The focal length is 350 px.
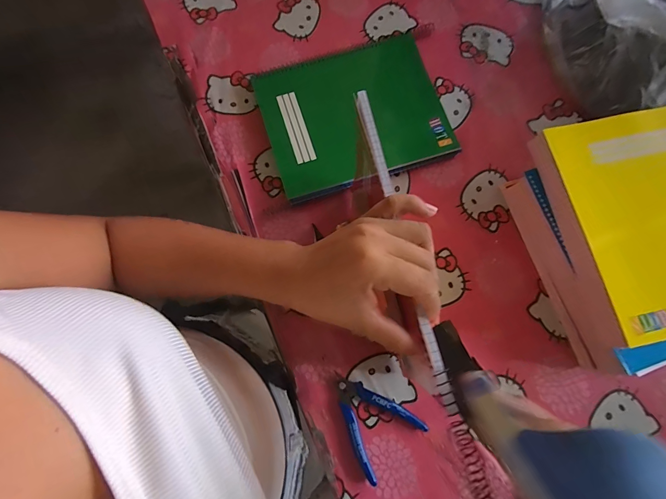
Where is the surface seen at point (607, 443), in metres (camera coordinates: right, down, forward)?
(0.120, 0.085, 0.152)

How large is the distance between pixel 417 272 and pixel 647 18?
0.465 meters

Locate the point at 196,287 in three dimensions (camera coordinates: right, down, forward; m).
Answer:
(-0.110, 0.031, 0.279)

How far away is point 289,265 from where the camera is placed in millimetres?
250

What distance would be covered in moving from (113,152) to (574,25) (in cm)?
198.7

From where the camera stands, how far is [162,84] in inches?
64.36

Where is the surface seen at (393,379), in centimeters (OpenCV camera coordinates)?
(7.4, 16.0, 42.6)

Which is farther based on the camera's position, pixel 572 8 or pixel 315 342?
pixel 572 8

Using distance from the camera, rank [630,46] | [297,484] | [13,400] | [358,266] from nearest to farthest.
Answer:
[13,400]
[358,266]
[297,484]
[630,46]

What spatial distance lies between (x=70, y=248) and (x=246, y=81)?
14.60 inches

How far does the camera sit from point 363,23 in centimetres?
55.1

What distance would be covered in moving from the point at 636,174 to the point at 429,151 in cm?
23.4

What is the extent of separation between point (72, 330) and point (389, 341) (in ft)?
0.605

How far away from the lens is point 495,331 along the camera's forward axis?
0.437 meters

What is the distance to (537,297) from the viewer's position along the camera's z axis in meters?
0.451

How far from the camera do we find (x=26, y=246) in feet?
0.776

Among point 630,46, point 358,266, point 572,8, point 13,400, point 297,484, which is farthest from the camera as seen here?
point 572,8

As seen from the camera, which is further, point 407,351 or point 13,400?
point 407,351

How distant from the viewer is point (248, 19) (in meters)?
0.558

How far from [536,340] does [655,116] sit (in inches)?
11.71

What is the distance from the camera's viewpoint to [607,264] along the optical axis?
37.5 cm

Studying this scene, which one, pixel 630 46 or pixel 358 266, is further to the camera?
pixel 630 46

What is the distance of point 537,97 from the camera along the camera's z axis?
0.524m
